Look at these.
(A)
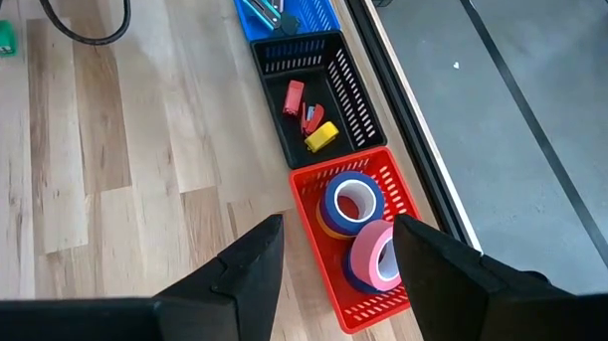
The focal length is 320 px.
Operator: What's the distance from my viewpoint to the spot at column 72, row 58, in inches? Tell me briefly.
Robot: 14.8 inches.
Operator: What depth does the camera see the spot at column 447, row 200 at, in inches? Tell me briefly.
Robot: About 15.0 inches.
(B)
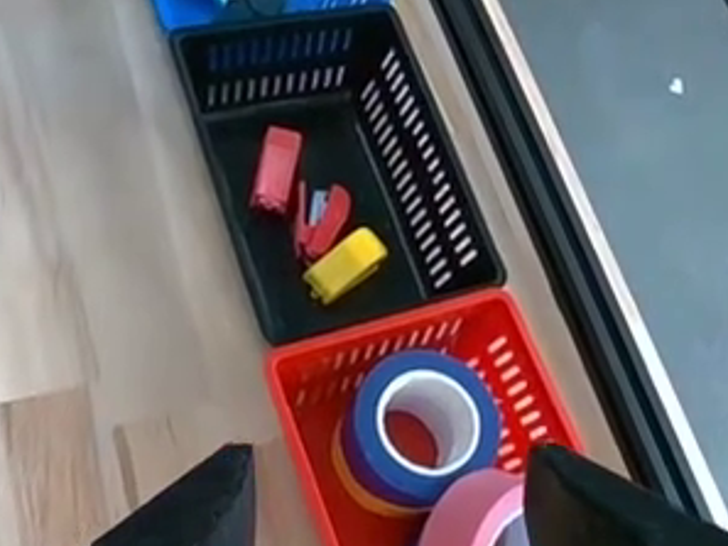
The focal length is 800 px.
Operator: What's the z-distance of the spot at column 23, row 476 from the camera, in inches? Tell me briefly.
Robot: Estimated at 12.5 inches.
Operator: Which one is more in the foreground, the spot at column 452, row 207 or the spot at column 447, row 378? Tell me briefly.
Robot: Should be the spot at column 447, row 378.
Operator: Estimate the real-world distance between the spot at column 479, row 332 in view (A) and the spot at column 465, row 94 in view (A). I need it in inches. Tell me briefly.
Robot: Just about 69.9 inches.
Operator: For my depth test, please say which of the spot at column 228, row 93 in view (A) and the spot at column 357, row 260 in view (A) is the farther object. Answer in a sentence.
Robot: I think the spot at column 228, row 93 in view (A).
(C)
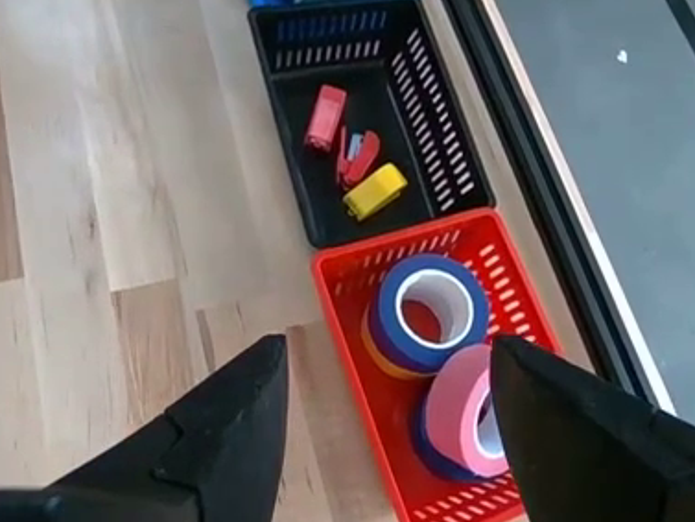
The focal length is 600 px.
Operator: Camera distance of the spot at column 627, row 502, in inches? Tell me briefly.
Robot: 2.6 inches, roughly.
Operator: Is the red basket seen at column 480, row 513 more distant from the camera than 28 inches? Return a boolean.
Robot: false
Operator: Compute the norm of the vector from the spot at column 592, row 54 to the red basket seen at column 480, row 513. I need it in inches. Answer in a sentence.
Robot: I get 64.8 inches.
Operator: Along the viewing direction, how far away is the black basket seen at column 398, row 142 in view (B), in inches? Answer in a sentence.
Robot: It's 16.0 inches away.
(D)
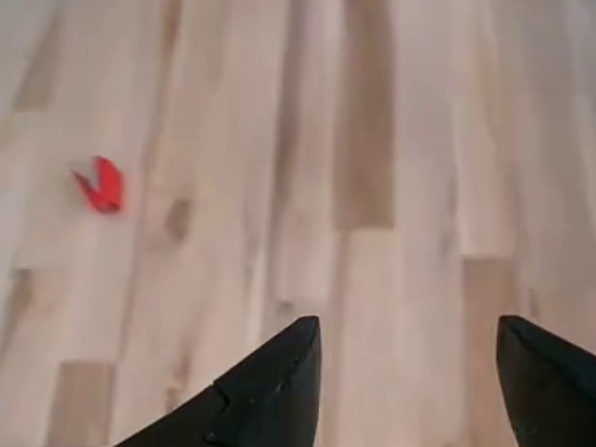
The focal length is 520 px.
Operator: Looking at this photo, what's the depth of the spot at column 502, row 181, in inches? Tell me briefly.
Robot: Approximately 13.9 inches.
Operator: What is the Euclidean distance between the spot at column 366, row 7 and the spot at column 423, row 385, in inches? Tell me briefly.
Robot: Somewhere around 11.8 inches.
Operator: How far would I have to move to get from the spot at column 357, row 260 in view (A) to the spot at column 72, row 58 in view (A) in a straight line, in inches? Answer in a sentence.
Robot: My estimate is 15.4 inches.
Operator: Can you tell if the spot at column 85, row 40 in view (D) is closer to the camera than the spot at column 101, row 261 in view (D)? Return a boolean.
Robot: false
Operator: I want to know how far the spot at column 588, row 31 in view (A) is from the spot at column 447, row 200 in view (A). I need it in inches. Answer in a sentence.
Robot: It comes to 98.0 inches.
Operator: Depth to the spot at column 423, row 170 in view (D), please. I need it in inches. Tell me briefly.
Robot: Approximately 14.4 inches.
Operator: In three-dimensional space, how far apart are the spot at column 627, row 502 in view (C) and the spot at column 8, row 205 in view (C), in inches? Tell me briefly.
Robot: 14.5 inches
